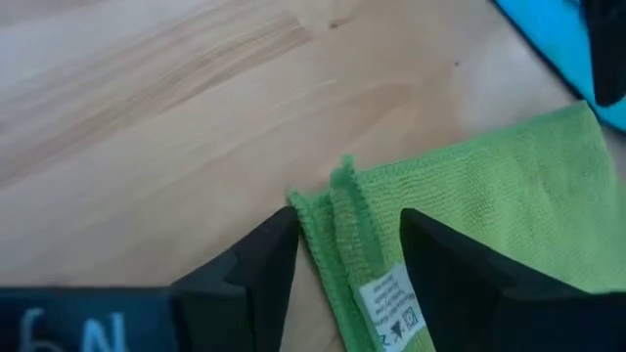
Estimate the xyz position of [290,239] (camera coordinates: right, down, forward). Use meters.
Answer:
(-0.007, 0.018, 0.092)

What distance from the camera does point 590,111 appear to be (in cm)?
17.9

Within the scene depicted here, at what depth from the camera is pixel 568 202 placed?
0.159 meters

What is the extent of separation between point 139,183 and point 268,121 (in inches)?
1.80

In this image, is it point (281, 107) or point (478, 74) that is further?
point (478, 74)

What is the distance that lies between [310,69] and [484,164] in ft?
0.294

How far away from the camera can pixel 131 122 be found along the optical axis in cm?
9.6

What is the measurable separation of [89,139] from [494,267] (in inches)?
4.28

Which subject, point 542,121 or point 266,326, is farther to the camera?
point 542,121

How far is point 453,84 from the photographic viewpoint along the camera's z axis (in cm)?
15.6

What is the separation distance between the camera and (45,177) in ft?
0.275

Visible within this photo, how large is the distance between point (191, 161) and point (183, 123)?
0.52 inches

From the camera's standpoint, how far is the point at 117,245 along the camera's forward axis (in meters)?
0.085

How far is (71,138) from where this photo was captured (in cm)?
8.9

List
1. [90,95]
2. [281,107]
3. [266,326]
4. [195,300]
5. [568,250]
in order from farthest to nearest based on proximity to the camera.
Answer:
[568,250] > [281,107] > [90,95] > [266,326] > [195,300]

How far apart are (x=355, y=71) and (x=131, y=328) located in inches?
4.83

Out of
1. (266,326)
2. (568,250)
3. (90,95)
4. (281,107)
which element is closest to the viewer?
(266,326)

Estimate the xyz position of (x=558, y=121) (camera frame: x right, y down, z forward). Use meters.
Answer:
(0.132, -0.030, 0.170)

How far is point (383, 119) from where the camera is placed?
0.436 feet

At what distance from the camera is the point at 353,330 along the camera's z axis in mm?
102

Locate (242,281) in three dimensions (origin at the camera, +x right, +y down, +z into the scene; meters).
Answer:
(-0.014, 0.020, 0.061)

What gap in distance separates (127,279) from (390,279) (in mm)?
81

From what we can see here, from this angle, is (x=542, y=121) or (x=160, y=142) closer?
(x=160, y=142)
